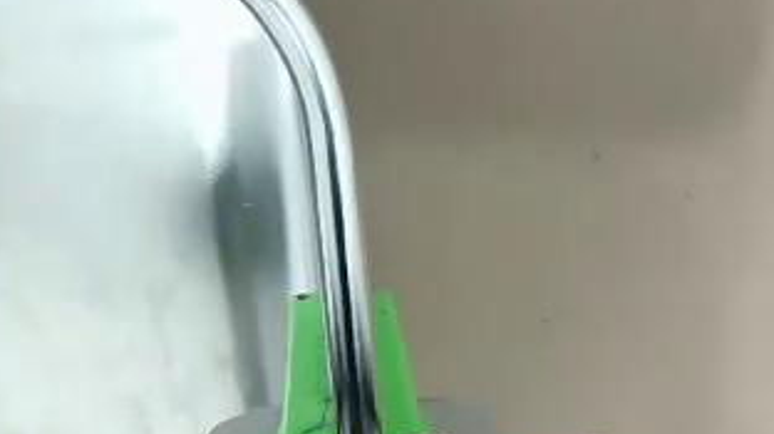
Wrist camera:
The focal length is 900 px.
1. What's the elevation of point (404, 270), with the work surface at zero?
Its height is 0.000 m.
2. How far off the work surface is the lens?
The camera is at 0.145 m.
